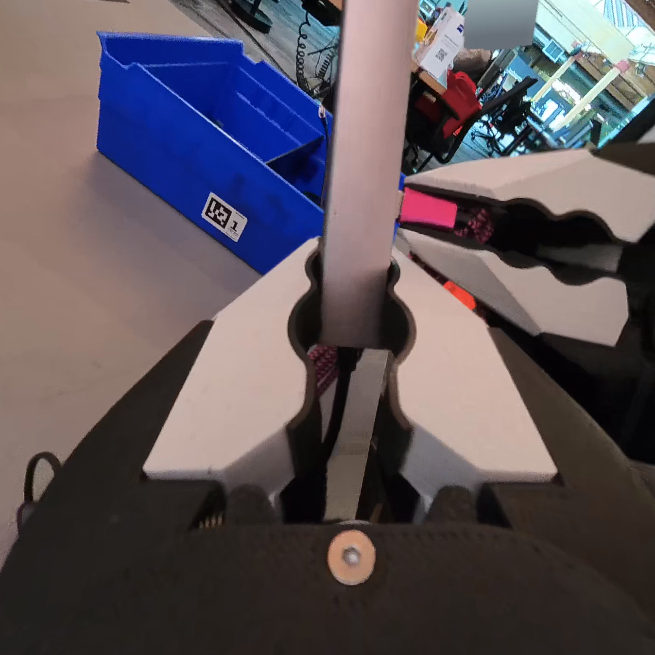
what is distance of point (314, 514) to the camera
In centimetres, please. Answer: About 27.8 centimetres
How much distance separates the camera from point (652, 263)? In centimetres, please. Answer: About 14.5 centimetres
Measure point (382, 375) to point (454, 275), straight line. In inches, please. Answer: About 10.8 inches
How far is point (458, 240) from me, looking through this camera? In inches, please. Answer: About 4.7 inches
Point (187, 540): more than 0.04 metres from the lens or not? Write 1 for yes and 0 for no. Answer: 1
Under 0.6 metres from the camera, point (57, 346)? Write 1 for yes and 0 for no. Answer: 1
